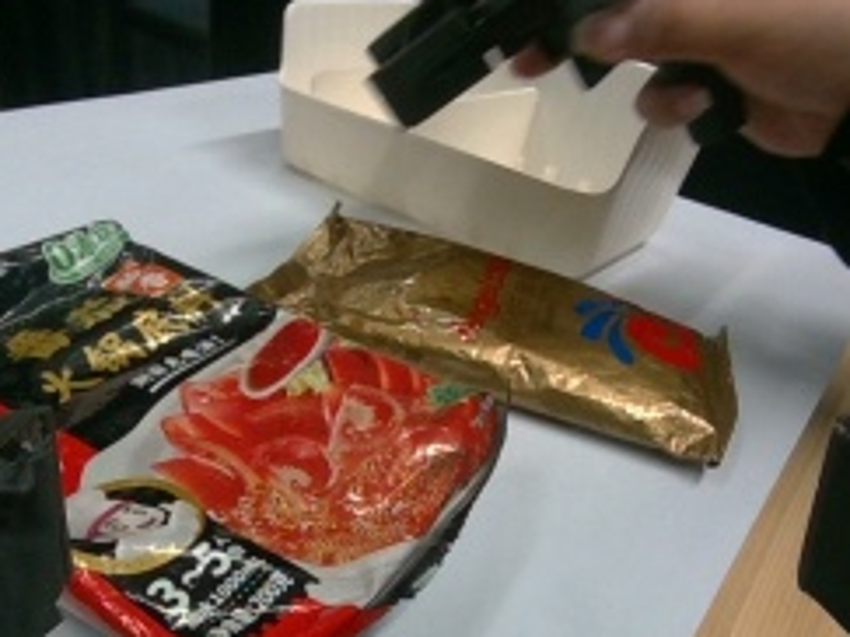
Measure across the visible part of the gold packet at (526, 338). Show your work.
Actual size ≈ 19.2 cm
Endpoints: (287, 262), (737, 405)
Apparent size = √((737 - 287)² + (405 - 262)²) = 472 px
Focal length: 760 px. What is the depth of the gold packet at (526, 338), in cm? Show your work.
Distance = focal length × actual size / apparent size = 760 × 19.2 / 472 = 30.9 cm
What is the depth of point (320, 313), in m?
0.309
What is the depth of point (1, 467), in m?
0.075
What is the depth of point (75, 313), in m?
0.277
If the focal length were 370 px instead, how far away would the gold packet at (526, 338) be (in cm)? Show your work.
Distance = focal length × actual size / apparent size = 370 × 19.2 / 472 = 15.1 cm
